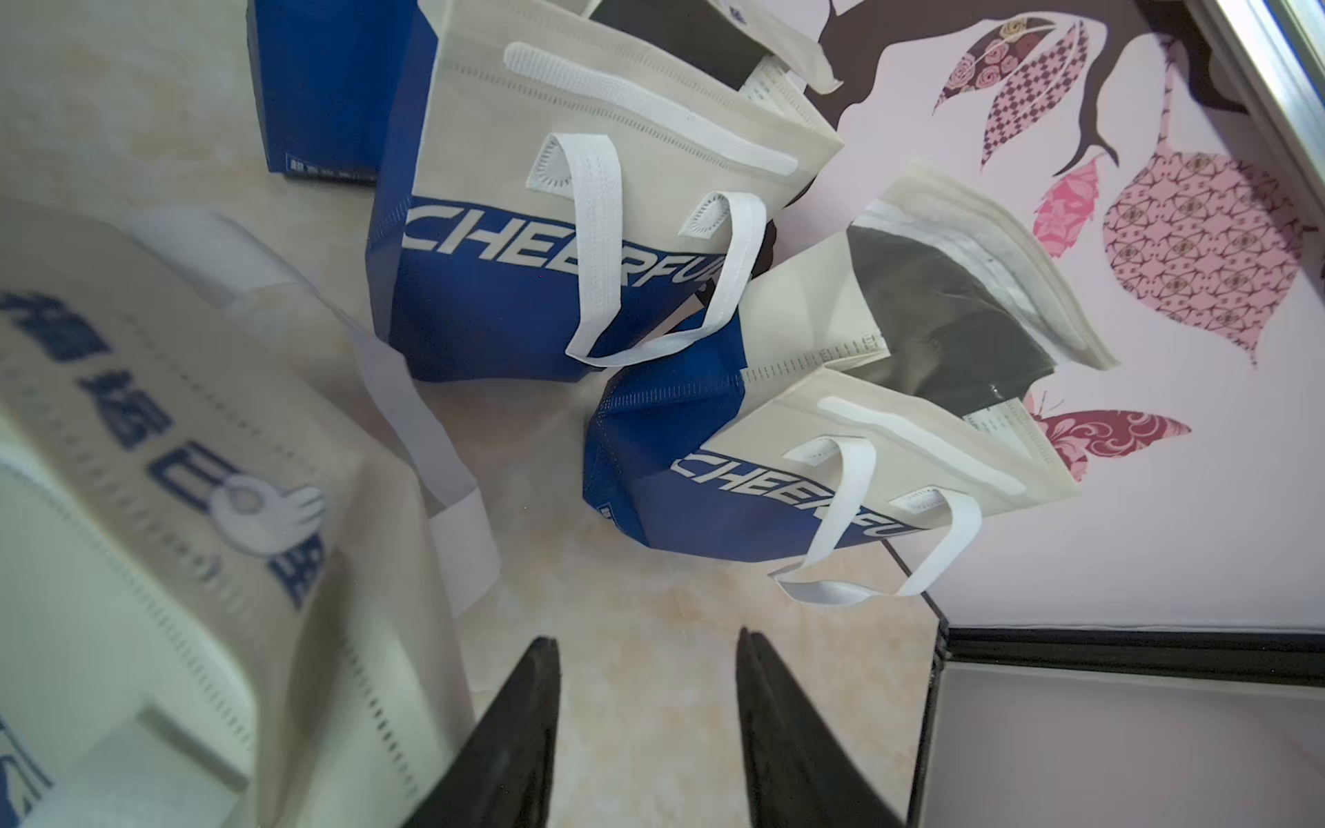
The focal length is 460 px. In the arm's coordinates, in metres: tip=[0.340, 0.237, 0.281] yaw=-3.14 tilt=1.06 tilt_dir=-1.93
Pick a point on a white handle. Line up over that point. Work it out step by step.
White handle: at (577, 168)
Spot straight below the gripper: (425, 662)
Offset right in the image ≈ -0.018 m (as if seen from straight overhead; perspective puts the point's pixel right of the landing spot)
Offset up in the image ≈ 0.161 m
Image right, in the arm's axes = (cos(yaw), sin(yaw)) = (cos(-3.14), sin(-3.14)) = (-1.000, -0.002)
Image up, in the arm's axes = (-sin(yaw), cos(yaw)) = (0.002, -1.000)
Move = offset right · image right + offset up · image up = -0.018 · (-1.000, -0.002) + 0.161 · (0.002, -1.000) = (0.018, -0.161) m
Goal = tip + move = (0.340, 0.237) + (0.018, -0.161) = (0.358, 0.076) m
Distance to move = √(0.018² + (-0.161)²) = 0.162 m
Lined up before the move (within 0.02 m)? 0.162 ≥ 0.02, so no
